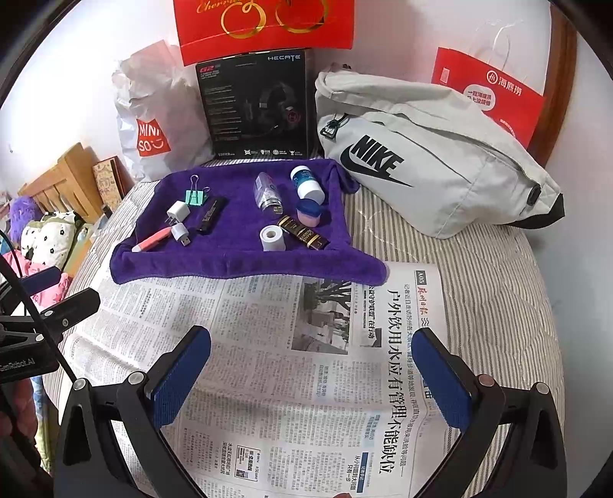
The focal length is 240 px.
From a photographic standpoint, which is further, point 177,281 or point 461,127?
point 177,281

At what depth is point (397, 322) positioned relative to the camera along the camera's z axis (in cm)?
24.5

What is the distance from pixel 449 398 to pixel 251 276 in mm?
258

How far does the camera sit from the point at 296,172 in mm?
358

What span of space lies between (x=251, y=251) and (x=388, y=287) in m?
0.17

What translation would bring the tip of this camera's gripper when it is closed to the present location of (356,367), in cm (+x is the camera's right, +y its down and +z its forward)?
(4.4, 7.2, 9.2)

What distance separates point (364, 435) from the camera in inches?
6.80

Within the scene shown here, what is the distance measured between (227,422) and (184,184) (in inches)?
15.89

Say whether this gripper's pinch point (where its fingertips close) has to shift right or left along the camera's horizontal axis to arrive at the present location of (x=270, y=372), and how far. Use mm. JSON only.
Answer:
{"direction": "left", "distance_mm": 43}

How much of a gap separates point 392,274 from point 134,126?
0.55m

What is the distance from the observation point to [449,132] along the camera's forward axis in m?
0.23

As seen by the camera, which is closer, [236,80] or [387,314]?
[387,314]

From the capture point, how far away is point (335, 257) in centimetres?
26.2

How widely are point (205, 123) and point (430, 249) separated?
19.14 inches

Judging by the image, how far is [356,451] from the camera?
16.6 centimetres

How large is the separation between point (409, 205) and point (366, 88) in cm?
18.9

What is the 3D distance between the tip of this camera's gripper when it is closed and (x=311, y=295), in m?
0.14

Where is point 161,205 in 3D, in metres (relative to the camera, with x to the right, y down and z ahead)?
(-0.271, -0.100, 0.353)

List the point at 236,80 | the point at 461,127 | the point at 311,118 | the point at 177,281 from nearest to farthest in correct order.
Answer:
the point at 461,127, the point at 177,281, the point at 236,80, the point at 311,118

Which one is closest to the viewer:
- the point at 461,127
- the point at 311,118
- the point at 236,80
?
the point at 461,127

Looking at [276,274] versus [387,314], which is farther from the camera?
[276,274]

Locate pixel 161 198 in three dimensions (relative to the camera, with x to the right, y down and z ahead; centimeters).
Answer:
(-27.5, -11.5, 35.6)

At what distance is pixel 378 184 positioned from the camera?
339 mm

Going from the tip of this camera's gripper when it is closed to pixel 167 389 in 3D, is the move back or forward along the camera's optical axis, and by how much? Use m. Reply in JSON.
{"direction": "back", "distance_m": 0.067}

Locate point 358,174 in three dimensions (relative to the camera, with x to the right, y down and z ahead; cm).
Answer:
(7.6, -14.1, 36.4)

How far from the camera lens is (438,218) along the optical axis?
0.29 meters

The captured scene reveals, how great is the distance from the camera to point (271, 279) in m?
0.28
